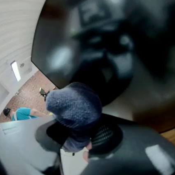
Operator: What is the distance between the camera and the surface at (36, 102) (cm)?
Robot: Estimated at 250.3 cm.
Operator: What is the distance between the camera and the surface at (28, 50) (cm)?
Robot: Estimated at 156.8 cm.
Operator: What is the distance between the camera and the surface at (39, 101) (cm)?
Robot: Estimated at 260.8 cm.
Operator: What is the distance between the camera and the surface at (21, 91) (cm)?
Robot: Estimated at 204.5 cm.
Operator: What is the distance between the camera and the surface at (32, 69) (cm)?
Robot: Estimated at 254.3 cm.
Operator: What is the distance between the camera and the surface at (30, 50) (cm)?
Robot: Estimated at 166.3 cm.
